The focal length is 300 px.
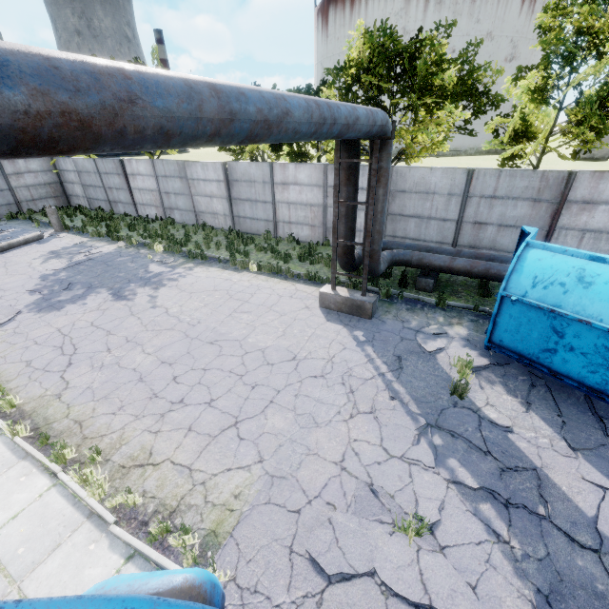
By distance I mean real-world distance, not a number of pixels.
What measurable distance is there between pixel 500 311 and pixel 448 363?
67.0 inches

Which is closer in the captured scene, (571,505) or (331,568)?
(331,568)

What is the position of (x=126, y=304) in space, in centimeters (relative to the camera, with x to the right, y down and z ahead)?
(-600, 2, 1024)

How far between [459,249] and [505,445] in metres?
7.08

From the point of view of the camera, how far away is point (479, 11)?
54812mm

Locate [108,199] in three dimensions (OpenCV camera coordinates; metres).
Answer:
(-14.30, -7.65, 22.16)

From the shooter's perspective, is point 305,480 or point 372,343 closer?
point 305,480

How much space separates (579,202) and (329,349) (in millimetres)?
9682

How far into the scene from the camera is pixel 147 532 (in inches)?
171

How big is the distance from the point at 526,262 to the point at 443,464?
4315mm

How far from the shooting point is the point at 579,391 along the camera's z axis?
21.2 ft

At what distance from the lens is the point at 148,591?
196cm

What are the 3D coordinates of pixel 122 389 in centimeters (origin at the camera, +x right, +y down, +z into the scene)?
(-407, 190, 680)

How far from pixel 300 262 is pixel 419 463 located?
9.63 metres

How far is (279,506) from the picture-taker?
460 cm

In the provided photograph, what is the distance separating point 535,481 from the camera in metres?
4.83

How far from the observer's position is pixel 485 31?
56.2 m

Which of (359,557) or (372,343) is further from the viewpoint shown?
(372,343)

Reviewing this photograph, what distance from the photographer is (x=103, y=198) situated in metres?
22.5

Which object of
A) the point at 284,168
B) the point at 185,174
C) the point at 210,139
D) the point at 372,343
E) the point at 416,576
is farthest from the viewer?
the point at 185,174

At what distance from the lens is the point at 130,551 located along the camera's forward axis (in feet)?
13.6

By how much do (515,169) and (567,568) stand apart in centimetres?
1082

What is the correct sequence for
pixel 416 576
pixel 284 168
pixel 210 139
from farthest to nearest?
pixel 284 168 > pixel 416 576 > pixel 210 139
